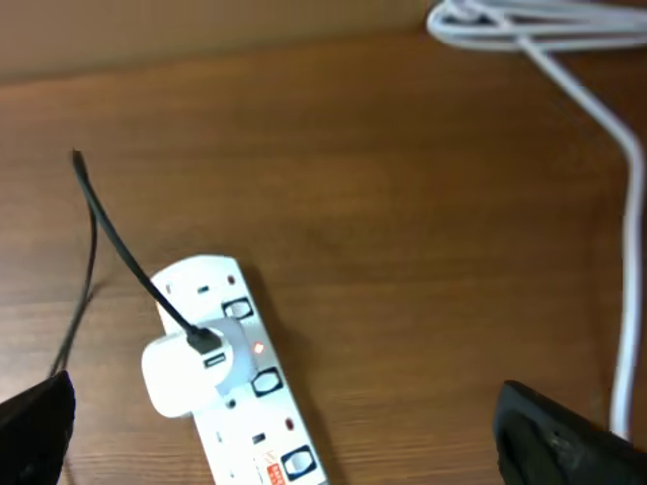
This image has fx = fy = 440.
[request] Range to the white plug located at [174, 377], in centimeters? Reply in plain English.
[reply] 25.6 cm.
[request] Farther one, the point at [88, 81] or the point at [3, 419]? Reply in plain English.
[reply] The point at [88, 81] is the farther one.
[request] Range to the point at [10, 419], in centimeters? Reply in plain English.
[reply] Around 6.9 cm.
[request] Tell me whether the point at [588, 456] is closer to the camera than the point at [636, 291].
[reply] yep
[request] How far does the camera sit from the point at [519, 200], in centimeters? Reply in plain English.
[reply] 36.9 cm from the camera.
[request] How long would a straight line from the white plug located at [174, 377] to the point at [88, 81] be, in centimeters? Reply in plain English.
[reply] Straight line: 31.6 cm.
